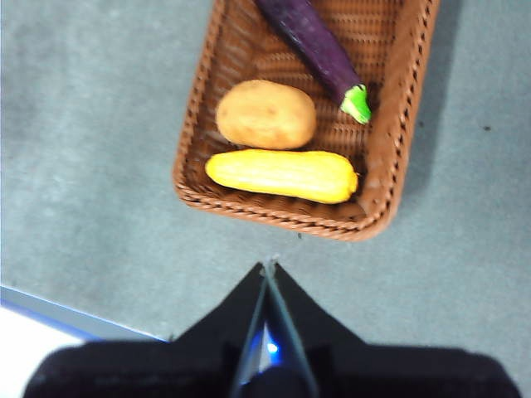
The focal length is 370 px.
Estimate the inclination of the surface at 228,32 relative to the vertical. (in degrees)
23
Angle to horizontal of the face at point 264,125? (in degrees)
26
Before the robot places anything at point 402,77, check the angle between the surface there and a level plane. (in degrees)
68
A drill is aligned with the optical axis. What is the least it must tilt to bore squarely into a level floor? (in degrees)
19
